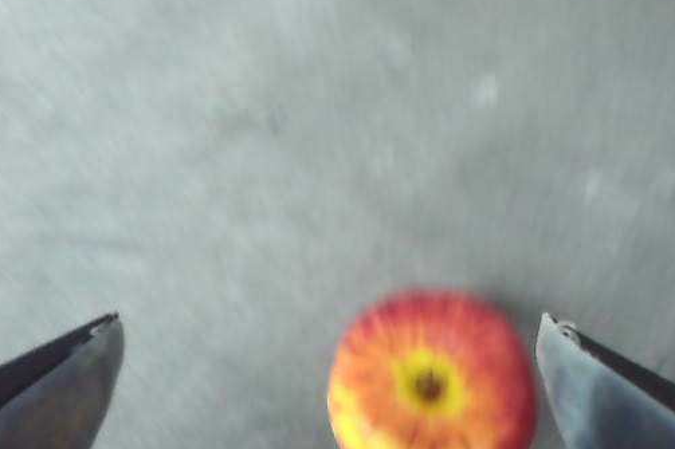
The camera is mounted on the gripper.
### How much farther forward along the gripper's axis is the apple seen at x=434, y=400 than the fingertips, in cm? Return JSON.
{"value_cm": 3.6}

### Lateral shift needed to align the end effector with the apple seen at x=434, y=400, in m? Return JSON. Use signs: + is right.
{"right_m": 0.027}

